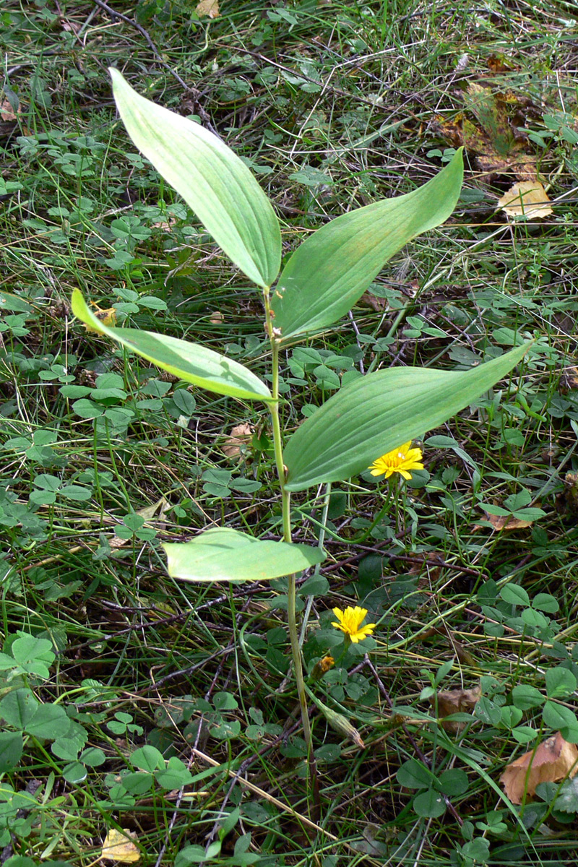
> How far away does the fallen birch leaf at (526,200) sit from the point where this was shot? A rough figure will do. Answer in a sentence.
Looking through the camera, the fallen birch leaf at (526,200) is about 83 cm away.
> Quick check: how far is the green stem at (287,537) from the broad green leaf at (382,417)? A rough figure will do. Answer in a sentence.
A string stretched from the green stem at (287,537) to the broad green leaf at (382,417) would measure 7 cm.
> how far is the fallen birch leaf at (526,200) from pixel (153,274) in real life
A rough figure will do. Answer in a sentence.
From pixel (153,274) to the fallen birch leaf at (526,200) it is 30 cm.
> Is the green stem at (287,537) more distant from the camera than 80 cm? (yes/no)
No.
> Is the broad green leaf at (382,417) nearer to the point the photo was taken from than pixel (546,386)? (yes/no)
Yes.
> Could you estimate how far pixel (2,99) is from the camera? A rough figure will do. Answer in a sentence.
The estimated depth of pixel (2,99) from the camera is 93 cm.
